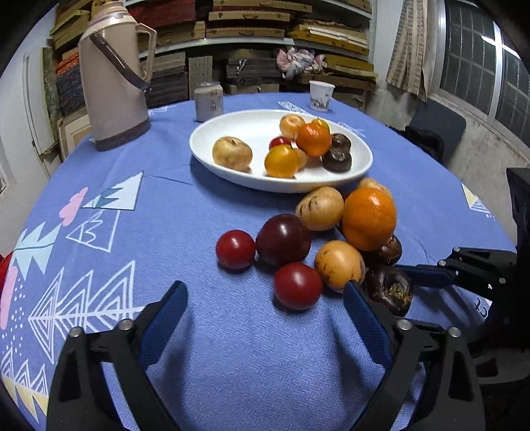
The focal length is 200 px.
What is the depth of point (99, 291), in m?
0.128
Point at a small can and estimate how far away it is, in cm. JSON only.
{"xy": [208, 93], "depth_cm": 34.9}
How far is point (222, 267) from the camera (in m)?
0.158
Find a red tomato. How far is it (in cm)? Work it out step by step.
Location: (236, 246)
Edges: (215, 249), (255, 249)
Span in the image = 255 - 215 = 40 px
Physical span ≈ 2.9 cm
Distance = focal length × physical span / span in the image = 200 × 2.9 / 40 = 14.5 cm
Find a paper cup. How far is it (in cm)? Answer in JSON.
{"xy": [321, 92], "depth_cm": 45.6}
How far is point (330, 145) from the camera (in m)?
0.237
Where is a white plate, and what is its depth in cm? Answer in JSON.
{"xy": [256, 126], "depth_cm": 34.0}
